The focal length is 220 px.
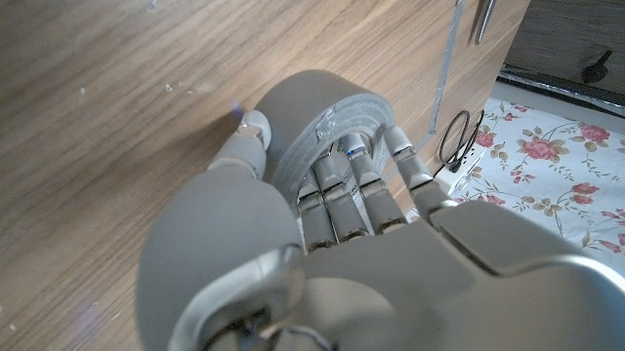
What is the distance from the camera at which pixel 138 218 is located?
14.6 cm

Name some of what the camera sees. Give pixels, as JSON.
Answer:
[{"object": "grey duct tape roll", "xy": [317, 107]}]

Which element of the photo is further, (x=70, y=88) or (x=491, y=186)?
(x=491, y=186)

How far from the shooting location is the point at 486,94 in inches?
18.37

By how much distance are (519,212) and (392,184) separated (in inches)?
14.52

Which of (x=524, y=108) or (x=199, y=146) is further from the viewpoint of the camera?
(x=524, y=108)

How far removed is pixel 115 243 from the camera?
0.146 m

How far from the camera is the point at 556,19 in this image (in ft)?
4.394

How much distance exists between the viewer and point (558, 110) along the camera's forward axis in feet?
4.836

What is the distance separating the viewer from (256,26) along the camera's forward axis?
128 millimetres

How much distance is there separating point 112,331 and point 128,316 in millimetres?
17

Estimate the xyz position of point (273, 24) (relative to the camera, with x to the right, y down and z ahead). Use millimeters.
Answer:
(-24, -91, 133)

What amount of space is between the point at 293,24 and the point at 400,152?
0.335ft

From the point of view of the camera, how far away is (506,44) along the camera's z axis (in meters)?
0.388

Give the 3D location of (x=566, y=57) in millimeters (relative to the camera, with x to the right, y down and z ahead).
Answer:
(1660, -772, 1415)

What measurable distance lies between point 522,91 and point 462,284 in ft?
7.506

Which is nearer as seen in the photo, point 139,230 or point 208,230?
point 208,230

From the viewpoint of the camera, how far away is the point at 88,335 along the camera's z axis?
0.171 metres
